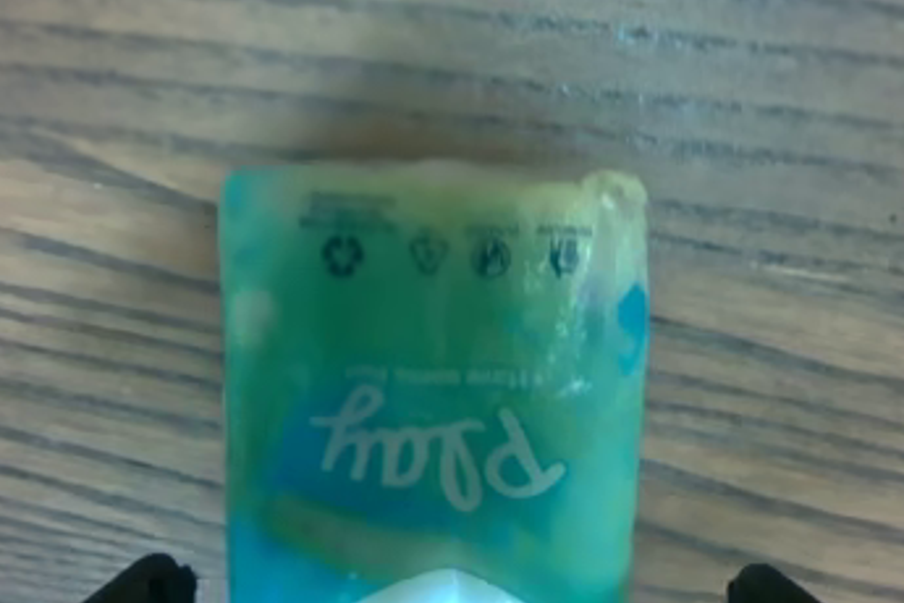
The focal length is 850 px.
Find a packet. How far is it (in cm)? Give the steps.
Position in the image: (438, 305)
Opposite edges: (229, 458), (635, 458)
Span in pixels = 635 - 229 = 406 px
Real span ≈ 4.8 cm
Depth = focal length × real span / span in pixels = 850 × 4.8 / 406 = 10.0 cm
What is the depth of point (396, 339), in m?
0.097
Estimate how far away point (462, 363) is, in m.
0.097
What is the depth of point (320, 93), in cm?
12.3
